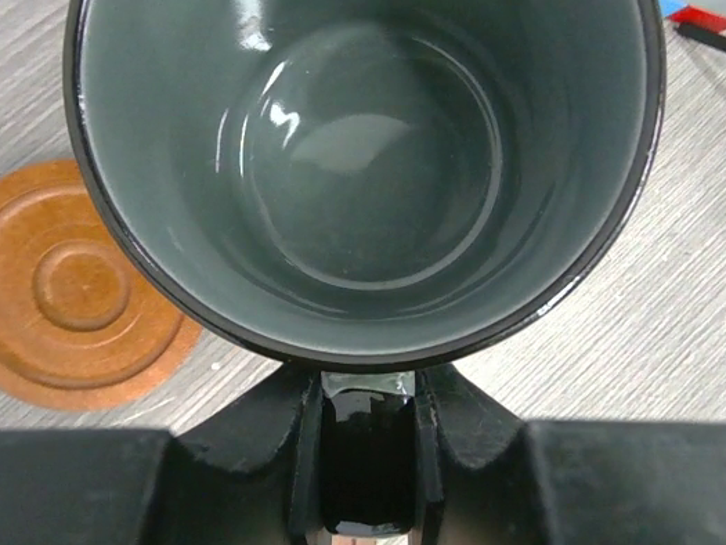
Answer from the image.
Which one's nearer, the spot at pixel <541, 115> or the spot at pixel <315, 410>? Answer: the spot at pixel <315, 410>
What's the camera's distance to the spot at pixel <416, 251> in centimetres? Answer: 14.8 cm
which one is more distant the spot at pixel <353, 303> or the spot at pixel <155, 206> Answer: the spot at pixel <353, 303>
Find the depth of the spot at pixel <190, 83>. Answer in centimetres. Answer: 11.7 cm
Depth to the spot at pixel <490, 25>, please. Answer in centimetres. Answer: 12.3 cm
